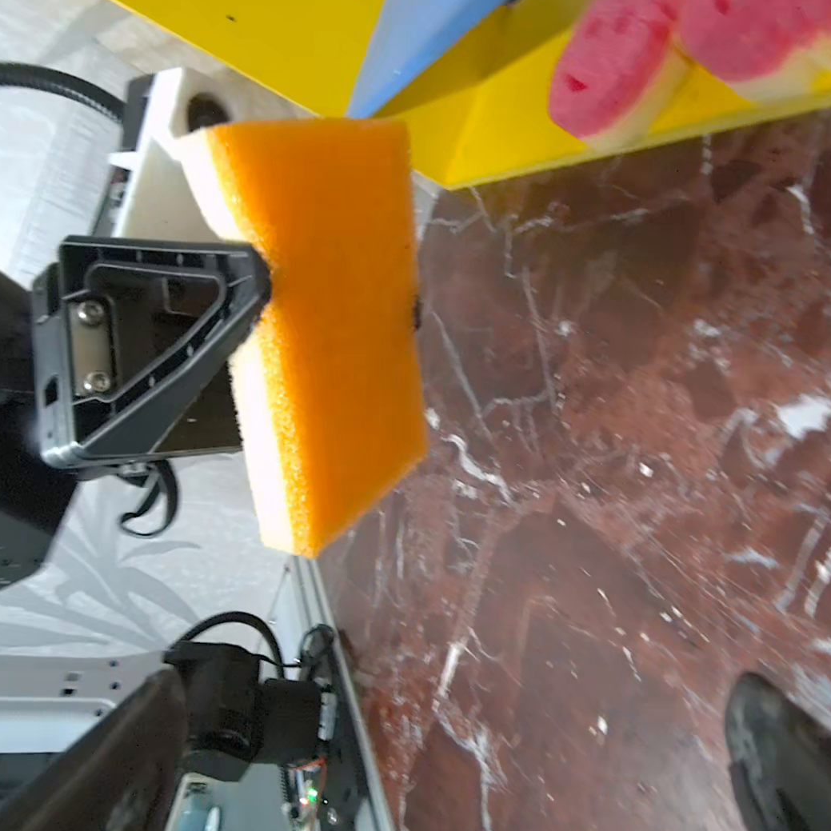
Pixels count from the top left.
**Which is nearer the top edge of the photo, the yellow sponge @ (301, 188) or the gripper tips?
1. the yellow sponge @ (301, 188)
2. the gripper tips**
1.

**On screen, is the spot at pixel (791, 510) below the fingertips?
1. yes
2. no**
2.

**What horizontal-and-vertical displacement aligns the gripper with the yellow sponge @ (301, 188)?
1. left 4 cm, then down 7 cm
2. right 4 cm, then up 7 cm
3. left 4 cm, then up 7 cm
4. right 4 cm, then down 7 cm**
3.

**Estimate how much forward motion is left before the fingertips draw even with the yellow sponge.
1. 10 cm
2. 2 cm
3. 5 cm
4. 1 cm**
1.

